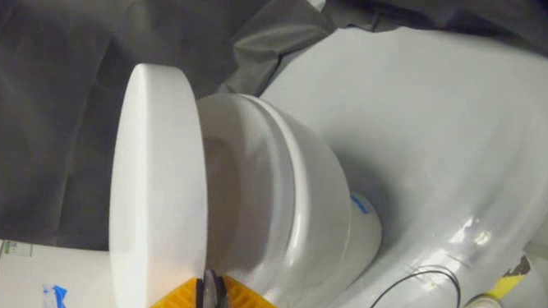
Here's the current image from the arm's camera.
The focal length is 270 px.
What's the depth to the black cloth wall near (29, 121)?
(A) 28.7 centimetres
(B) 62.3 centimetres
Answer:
B
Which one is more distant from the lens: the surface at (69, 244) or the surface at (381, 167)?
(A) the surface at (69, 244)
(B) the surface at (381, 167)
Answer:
A
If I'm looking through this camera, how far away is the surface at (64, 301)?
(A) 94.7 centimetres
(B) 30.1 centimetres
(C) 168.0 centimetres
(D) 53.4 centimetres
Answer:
B
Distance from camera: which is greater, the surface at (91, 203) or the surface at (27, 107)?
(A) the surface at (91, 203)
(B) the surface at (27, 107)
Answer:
A
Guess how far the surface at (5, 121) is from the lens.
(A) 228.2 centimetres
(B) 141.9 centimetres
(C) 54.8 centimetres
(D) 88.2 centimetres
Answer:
C
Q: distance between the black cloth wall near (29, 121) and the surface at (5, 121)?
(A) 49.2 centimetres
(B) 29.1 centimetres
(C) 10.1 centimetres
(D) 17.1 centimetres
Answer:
C
